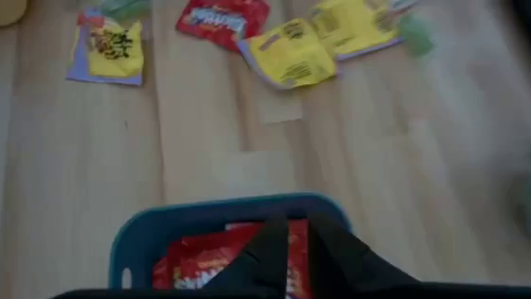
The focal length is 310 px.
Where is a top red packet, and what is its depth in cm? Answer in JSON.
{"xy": [224, 22], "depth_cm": 31.4}
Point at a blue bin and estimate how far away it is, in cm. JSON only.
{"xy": [159, 225], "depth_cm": 21.2}
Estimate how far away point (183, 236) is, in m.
0.227
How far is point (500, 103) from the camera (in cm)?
29.9
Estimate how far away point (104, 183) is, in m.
0.266
